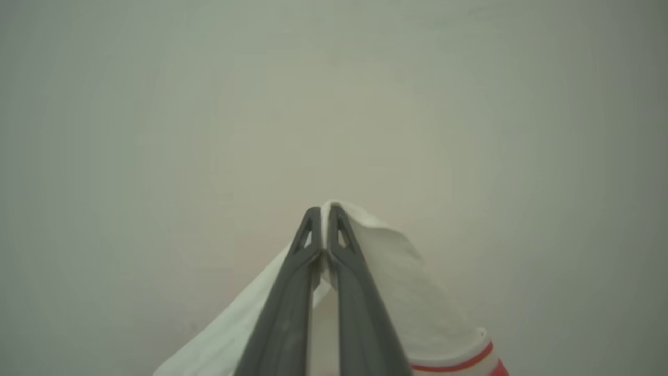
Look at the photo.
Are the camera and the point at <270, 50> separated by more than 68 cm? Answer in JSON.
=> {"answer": false}
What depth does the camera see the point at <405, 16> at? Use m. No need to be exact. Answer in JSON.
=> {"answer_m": 0.31}
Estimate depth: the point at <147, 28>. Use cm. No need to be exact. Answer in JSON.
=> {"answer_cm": 33}
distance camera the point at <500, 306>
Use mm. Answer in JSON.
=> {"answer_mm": 358}
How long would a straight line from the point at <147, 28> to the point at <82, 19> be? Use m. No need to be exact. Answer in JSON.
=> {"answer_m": 0.10}
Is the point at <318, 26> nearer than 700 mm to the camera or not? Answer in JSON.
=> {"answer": true}
